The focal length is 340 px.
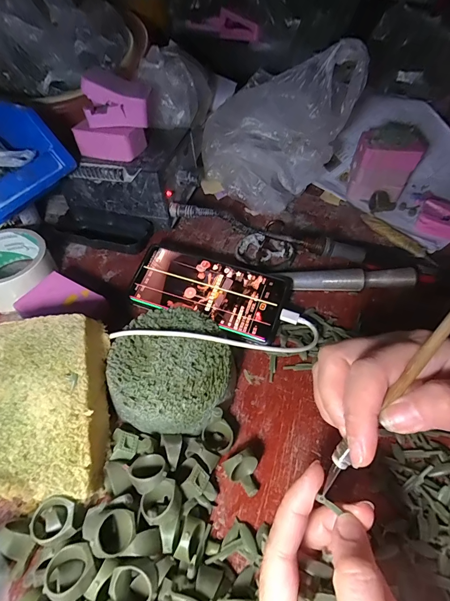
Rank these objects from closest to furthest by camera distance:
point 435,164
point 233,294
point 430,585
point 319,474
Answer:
point 319,474 < point 430,585 < point 233,294 < point 435,164

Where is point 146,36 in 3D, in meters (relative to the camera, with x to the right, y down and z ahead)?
(-0.109, -0.364, 0.470)

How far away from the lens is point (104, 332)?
288 millimetres

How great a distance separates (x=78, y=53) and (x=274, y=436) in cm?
51.7

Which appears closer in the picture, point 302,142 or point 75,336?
point 75,336

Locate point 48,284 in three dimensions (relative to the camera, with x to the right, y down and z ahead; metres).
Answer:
(-0.177, -0.016, 0.343)

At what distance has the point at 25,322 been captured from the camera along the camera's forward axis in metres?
0.259

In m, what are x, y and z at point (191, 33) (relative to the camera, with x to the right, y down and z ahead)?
(-0.053, -0.425, 0.543)

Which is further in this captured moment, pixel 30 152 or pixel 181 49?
pixel 181 49

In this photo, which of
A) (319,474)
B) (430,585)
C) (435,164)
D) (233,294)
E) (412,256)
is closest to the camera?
(319,474)

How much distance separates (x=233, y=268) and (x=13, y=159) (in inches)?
10.15

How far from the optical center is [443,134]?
0.521 meters

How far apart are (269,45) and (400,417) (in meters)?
0.523

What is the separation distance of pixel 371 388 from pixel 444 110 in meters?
0.659

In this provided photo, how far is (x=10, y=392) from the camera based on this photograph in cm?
24.5

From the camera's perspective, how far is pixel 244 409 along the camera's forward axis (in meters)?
0.296

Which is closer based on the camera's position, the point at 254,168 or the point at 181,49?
the point at 254,168

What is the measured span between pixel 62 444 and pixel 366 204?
0.464 meters

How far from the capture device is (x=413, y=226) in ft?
1.478

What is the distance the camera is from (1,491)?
226mm

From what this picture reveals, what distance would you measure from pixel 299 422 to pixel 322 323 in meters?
0.107

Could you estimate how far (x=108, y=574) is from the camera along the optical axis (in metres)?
0.204

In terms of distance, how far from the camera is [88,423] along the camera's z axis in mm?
238
